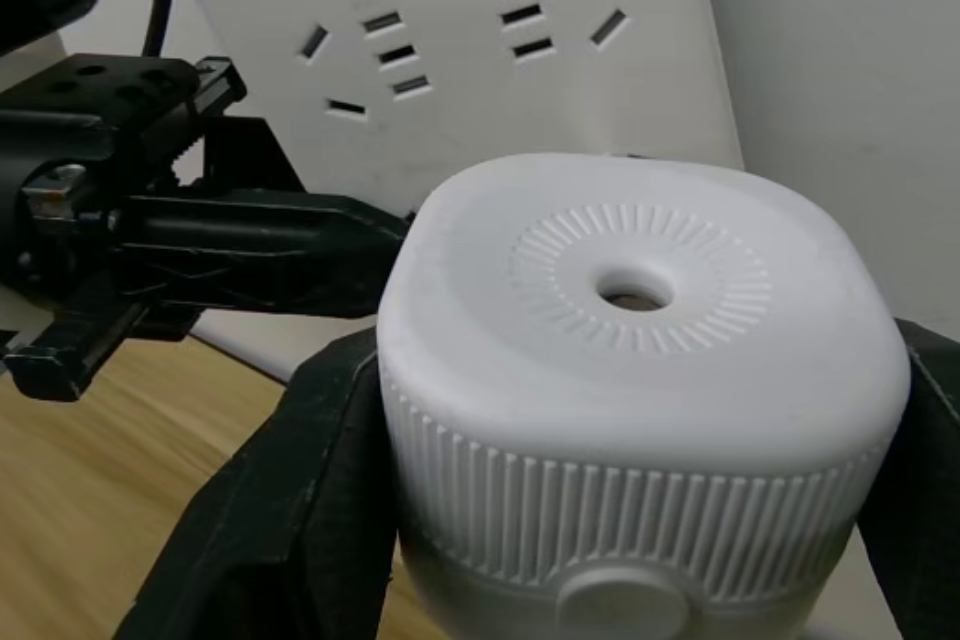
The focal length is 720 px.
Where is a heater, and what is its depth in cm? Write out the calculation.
Position in the image: (639, 390)
Edge pixels: (383, 397), (887, 446)
Apparent size = sqrt((887 - 383)^2 + (446 - 397)^2) = 506 px
Actual size: about 5.0 cm
Distance from the camera = focal length * actual size / apparent size = 720 * 5.0 / 506 = 7.1 cm
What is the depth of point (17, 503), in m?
0.428
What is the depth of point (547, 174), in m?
0.100
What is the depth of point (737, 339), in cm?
7.4
